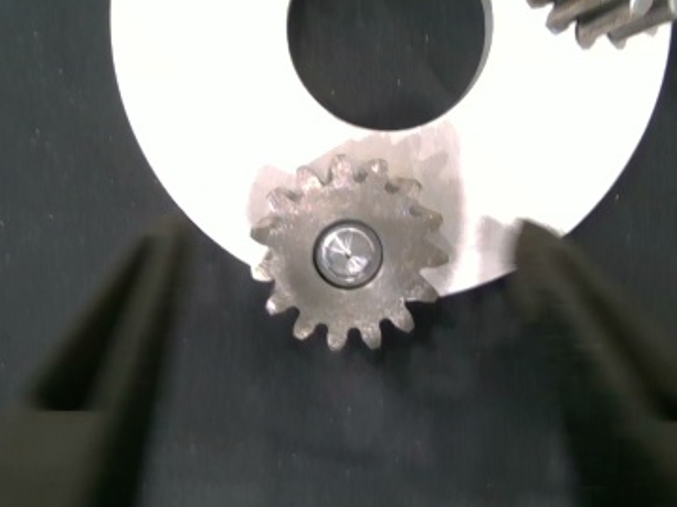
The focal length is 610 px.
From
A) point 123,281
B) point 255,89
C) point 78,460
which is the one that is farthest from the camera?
point 255,89

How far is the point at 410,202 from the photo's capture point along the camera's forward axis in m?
0.126

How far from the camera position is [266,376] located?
17.1 centimetres

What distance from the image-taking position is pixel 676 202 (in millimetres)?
170

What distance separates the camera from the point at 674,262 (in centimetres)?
17.3

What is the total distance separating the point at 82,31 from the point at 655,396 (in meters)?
0.152

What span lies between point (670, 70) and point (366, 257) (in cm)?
10.2

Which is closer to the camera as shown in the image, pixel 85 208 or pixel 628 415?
pixel 628 415

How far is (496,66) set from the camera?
156 millimetres

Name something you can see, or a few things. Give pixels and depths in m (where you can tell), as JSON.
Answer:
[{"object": "carrier pin", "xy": [347, 253], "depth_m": 0.126}, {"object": "white ring-shaped disc", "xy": [166, 83]}]

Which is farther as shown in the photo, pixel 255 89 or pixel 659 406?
pixel 255 89

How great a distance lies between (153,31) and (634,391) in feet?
0.429

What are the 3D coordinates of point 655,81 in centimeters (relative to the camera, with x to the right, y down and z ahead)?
(8.0, -4.3, 15.9)

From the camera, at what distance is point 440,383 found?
0.572 ft

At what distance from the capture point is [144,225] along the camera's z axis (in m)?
0.163

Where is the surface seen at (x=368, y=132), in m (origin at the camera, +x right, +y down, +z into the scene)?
(0.007, -0.031, 0.156)

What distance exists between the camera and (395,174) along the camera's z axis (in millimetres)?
158

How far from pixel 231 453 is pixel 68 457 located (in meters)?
0.110
